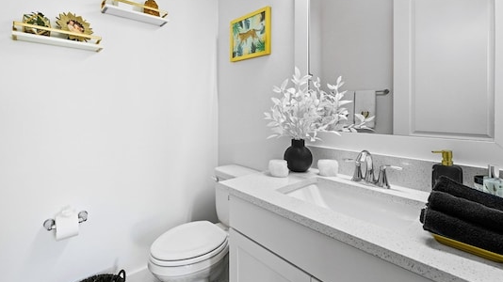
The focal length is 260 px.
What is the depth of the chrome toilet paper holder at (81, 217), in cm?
140.2
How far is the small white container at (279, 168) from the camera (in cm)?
122.1
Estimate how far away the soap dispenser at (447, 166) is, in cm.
89.7
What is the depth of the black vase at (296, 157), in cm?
127.5
